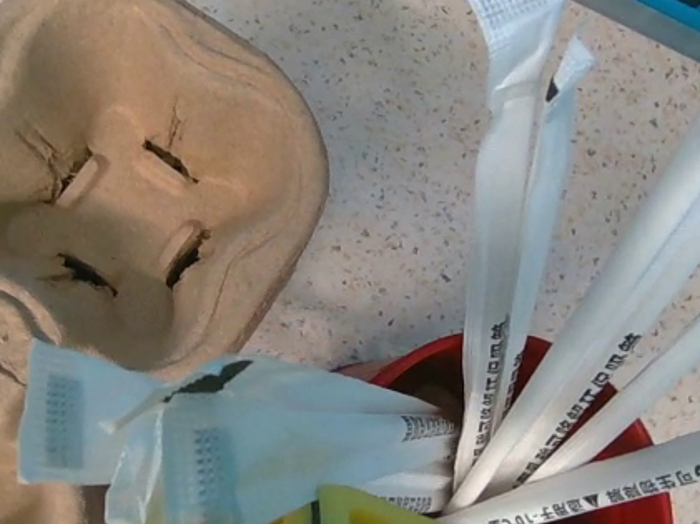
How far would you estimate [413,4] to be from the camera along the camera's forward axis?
31.8 centimetres

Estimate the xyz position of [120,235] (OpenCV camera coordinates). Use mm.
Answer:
(-73, -8, 203)

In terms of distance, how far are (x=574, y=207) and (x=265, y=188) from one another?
0.583ft

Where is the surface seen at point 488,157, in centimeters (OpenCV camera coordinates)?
(2.4, -1.9, 11.8)

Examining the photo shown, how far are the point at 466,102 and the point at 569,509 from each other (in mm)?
197

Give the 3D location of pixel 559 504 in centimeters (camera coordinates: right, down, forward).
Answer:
(5.7, 6.6, 17.8)

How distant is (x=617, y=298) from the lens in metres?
0.14

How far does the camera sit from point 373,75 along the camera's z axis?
0.30 metres

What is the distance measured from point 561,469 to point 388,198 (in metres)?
0.15

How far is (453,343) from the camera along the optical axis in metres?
0.17

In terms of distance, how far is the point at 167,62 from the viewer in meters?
0.18

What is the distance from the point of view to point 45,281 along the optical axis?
172 millimetres

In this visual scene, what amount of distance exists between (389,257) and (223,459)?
0.707 ft

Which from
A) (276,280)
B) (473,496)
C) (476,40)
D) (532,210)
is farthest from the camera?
(476,40)

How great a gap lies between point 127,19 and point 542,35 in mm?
125

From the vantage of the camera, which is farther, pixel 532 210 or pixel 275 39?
pixel 275 39

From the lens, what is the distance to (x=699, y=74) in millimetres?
348

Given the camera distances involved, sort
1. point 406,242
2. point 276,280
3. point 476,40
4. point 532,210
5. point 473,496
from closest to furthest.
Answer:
1. point 532,210
2. point 276,280
3. point 473,496
4. point 406,242
5. point 476,40

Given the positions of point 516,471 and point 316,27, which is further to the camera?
point 316,27

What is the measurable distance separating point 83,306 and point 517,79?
13.1 centimetres

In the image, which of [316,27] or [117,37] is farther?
[316,27]

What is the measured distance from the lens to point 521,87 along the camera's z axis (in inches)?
4.14

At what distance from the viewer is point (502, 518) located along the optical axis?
18.8cm
